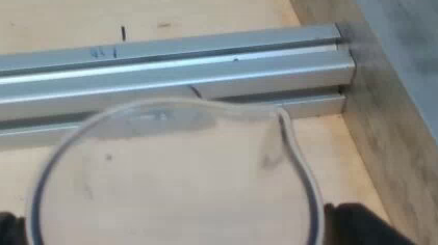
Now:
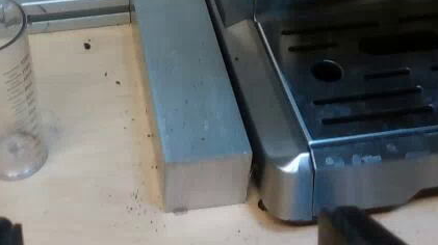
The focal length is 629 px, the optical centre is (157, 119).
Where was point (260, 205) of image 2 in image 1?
out of view
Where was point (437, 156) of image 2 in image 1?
out of view
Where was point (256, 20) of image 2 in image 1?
out of view
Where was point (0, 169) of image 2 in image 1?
out of view
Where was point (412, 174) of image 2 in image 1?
out of view
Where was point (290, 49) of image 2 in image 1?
out of view
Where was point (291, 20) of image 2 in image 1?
out of view
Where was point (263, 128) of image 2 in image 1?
out of view
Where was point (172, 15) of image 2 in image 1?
out of view
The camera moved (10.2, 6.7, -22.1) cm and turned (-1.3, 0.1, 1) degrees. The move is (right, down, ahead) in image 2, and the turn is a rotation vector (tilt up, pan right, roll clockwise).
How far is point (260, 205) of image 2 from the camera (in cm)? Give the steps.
Same point in image 1: out of view, so can't triangulate
Depth by eye: about 38.3 cm
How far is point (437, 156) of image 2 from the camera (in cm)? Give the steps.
Same point in image 1: out of view, so can't triangulate
Depth by eye: about 34.8 cm
